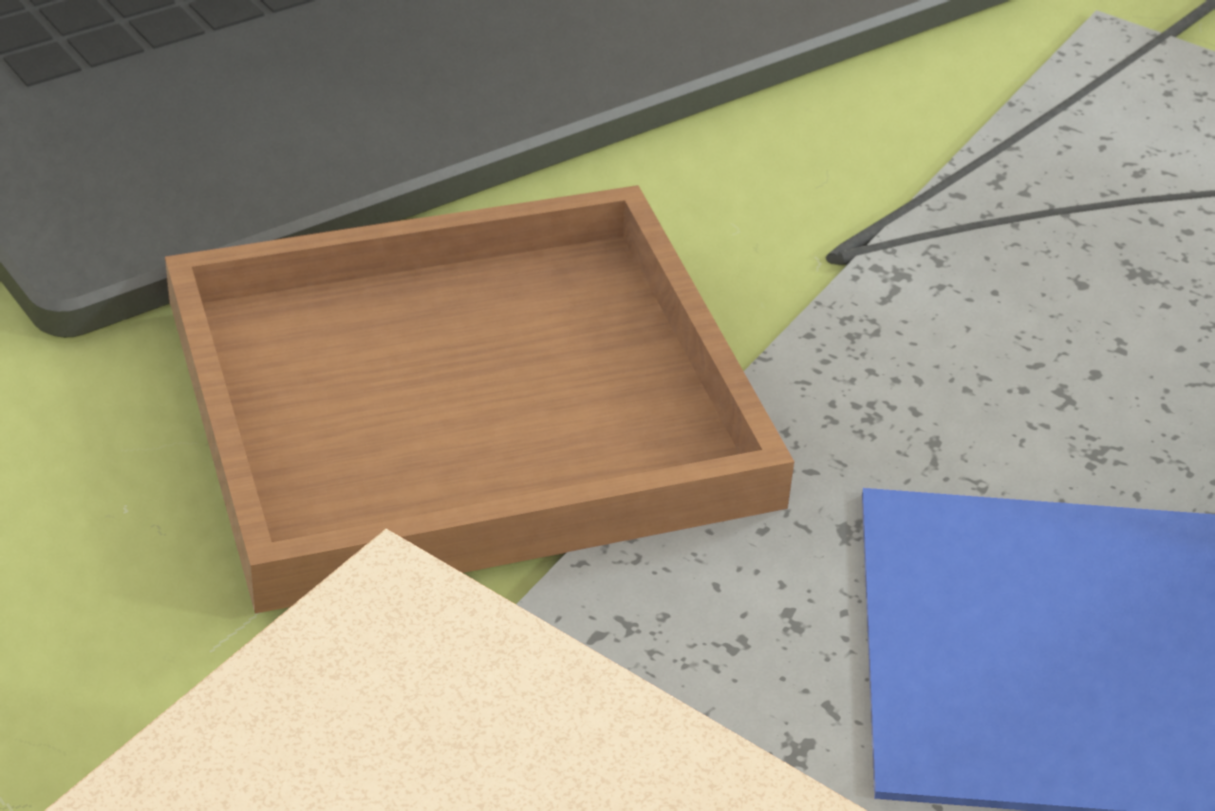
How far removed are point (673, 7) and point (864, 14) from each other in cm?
5.7

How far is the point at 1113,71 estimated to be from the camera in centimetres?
63.9

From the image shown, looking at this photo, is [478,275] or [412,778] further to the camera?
[478,275]

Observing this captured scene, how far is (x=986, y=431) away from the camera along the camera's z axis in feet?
1.691

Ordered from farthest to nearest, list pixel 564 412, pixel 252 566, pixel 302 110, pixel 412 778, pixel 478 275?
pixel 302 110 → pixel 478 275 → pixel 564 412 → pixel 252 566 → pixel 412 778

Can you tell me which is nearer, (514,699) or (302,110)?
(514,699)

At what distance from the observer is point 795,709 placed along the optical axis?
447mm

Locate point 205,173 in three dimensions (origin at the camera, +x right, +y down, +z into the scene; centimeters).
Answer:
(-10.5, -6.1, 56.4)

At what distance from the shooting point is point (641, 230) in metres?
0.545

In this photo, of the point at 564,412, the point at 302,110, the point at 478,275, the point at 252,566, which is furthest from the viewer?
the point at 302,110

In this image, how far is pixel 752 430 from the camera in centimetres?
49.0

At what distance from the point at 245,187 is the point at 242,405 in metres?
0.080

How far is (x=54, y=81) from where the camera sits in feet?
1.948

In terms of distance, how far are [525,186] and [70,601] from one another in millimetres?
185

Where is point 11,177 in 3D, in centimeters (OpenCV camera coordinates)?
(-15.5, -5.9, 55.9)

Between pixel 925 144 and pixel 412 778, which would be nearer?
pixel 412 778

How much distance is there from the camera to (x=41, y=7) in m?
0.622

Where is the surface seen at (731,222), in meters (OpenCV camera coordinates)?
(0.033, -0.049, 0.579)

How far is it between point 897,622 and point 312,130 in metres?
0.221

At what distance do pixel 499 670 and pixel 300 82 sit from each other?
27.6 cm

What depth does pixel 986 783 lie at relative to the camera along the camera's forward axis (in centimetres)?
43.1

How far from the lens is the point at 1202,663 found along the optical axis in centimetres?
45.9

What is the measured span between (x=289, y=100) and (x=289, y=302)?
3.22 inches
